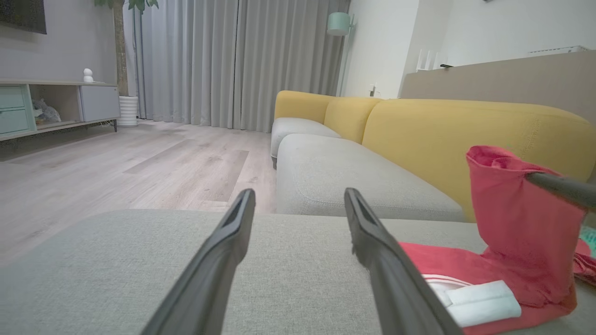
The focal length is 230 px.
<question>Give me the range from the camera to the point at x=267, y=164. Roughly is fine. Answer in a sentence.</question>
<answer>The point at x=267, y=164 appears at a camera distance of 2013 mm.</answer>
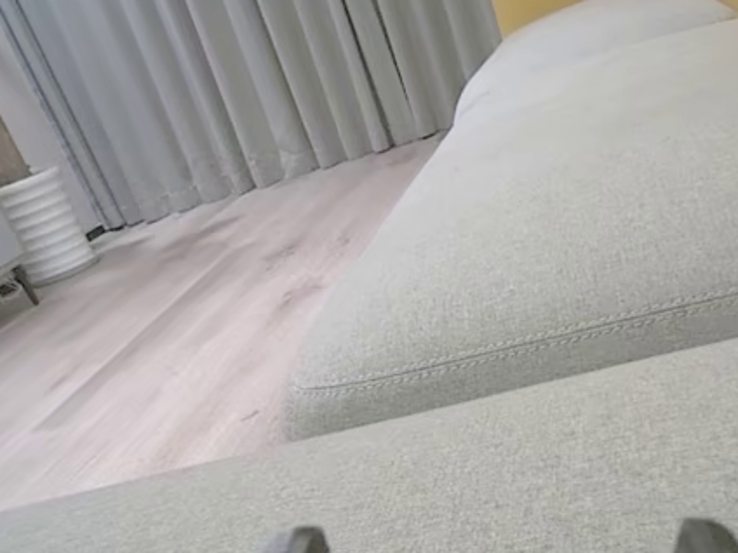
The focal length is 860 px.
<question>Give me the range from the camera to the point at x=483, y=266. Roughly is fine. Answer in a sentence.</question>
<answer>The point at x=483, y=266 appears at a camera distance of 612 mm.</answer>
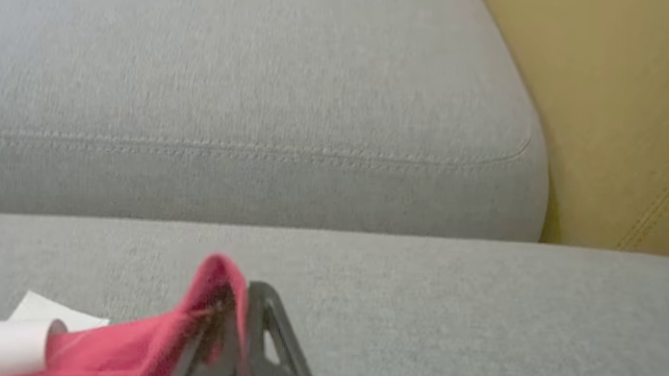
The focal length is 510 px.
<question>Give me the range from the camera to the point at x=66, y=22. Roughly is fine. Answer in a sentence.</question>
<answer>The point at x=66, y=22 appears at a camera distance of 419 mm.</answer>
